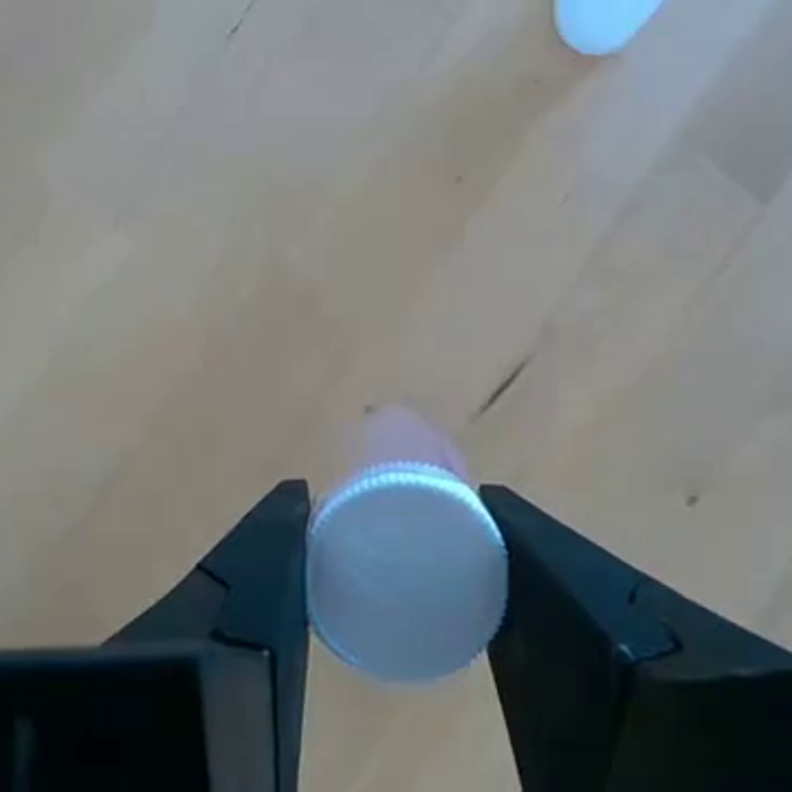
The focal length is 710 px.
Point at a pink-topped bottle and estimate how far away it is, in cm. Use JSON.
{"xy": [405, 564], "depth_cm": 9.0}
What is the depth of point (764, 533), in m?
0.287
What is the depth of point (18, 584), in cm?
26.6
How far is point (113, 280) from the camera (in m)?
0.269
